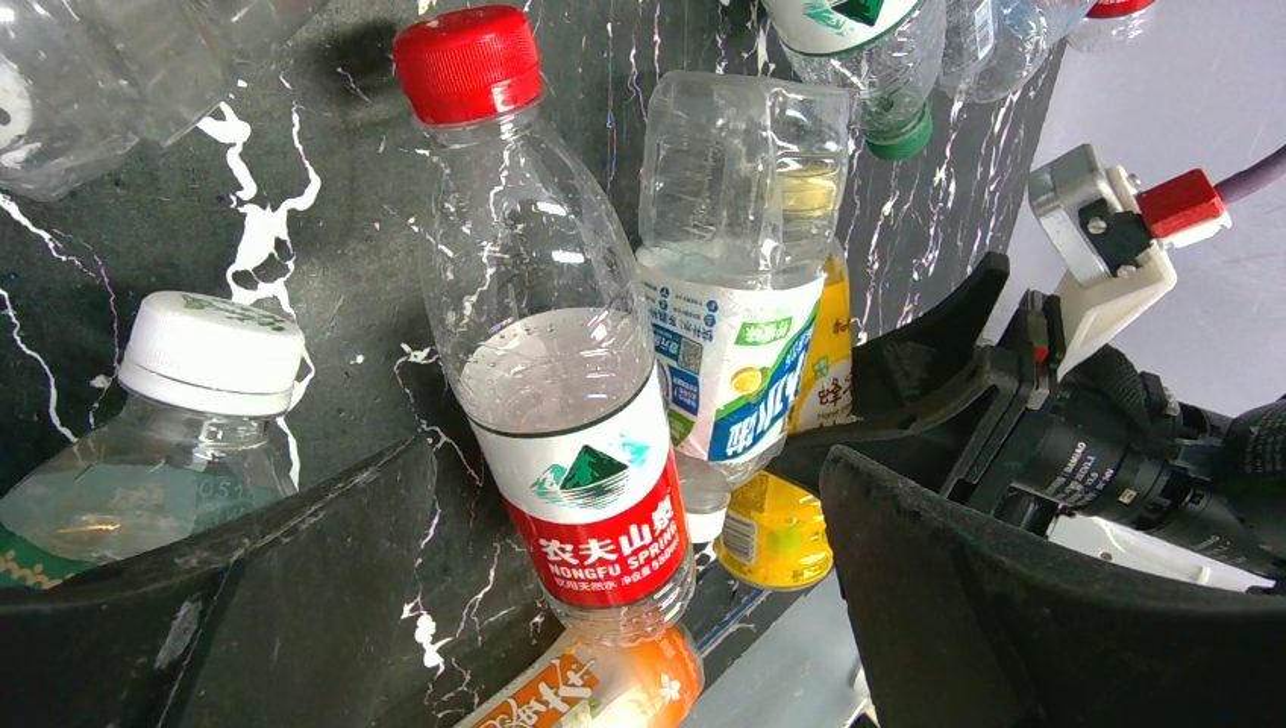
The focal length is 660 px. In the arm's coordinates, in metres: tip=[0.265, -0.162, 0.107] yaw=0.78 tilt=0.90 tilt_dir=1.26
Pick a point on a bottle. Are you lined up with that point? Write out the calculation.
Bottle: pixel (528, 276)
Spot straight below the gripper: (508, 391)
Error right in the image: about 0.005 m
Error up in the image: about 0.033 m
Image right, in the arm's axes = (cos(yaw), sin(yaw)) = (cos(0.78), sin(0.78)) = (0.711, 0.703)
Image up, in the arm's axes = (-sin(yaw), cos(yaw)) = (-0.703, 0.711)
Move = error right * image right + error up * image up = 0.005 * (0.711, 0.703) + 0.033 * (-0.703, 0.711) = (-0.020, 0.027) m
Target = tip + move = (0.265, -0.162) + (-0.020, 0.027) = (0.245, -0.135) m
Length of the move = sqrt((-0.020)^2 + 0.027^2) = 0.034 m
Lined up (within 0.02 m)? 0.034 >= 0.02, so no
